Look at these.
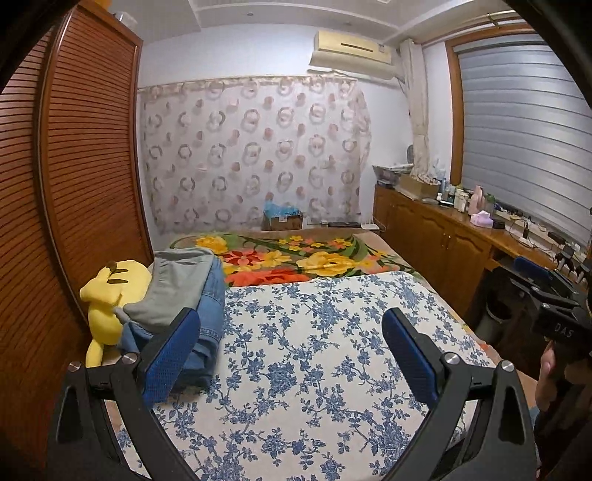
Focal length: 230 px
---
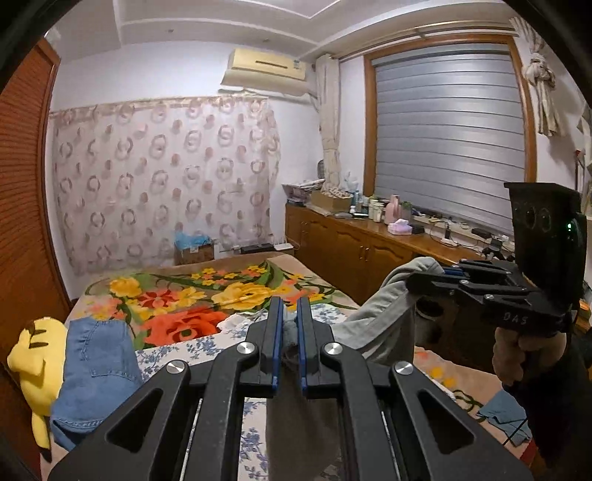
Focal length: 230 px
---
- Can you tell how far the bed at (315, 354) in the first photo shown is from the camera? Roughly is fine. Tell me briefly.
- Roughly 0.4 m.
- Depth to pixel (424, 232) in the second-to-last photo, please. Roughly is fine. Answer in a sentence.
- The depth is 1.6 m.
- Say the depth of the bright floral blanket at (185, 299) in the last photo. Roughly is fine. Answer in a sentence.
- It's roughly 1.0 m from the lens.
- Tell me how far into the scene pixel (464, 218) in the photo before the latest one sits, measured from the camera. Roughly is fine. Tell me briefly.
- Looks like 1.3 m.
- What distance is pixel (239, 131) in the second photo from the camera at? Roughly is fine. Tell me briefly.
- Approximately 1.9 m.
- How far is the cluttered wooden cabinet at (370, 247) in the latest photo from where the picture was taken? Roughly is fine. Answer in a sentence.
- It's about 1.5 m away.
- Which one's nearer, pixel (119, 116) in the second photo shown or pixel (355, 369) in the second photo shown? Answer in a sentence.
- The closer one is pixel (355, 369) in the second photo shown.
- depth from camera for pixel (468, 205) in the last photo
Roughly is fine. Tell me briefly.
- Around 1.2 m.
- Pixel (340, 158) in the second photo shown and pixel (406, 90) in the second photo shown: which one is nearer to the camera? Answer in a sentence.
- I'd say pixel (406, 90) in the second photo shown.
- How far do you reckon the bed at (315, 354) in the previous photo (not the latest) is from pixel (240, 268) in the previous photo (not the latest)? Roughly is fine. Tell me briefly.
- Close to 0.8 m.
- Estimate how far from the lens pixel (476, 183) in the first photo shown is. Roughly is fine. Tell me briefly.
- Estimated at 1.4 m.
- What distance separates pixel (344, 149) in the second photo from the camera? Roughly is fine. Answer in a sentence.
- The camera is 2.1 m from pixel (344, 149) in the second photo.
